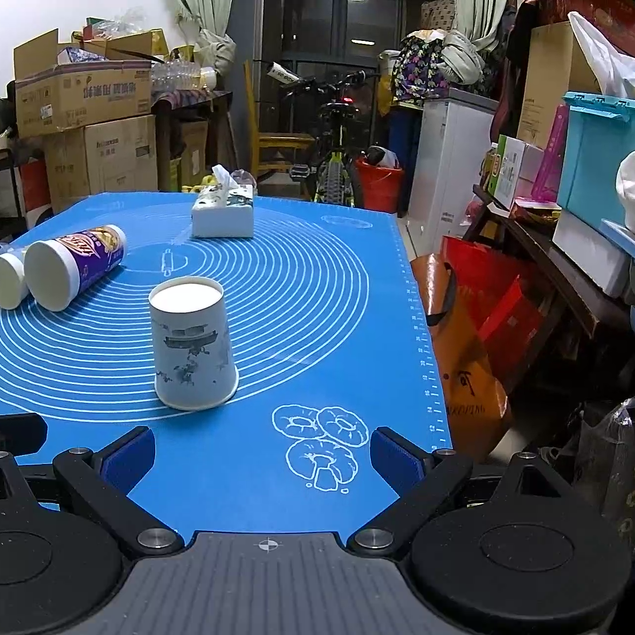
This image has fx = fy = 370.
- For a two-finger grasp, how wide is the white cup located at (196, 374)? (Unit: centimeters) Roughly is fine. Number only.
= 5
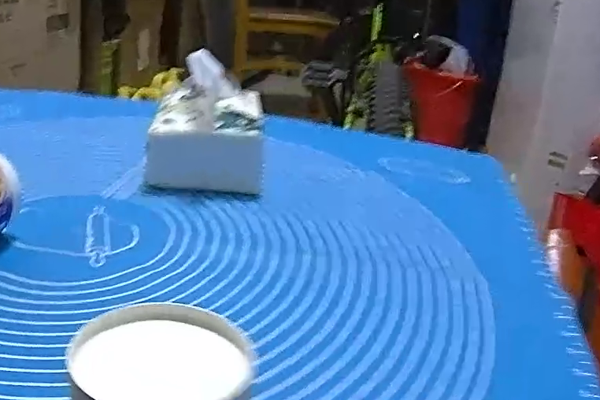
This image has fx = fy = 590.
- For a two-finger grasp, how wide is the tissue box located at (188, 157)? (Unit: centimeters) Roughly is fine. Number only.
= 9
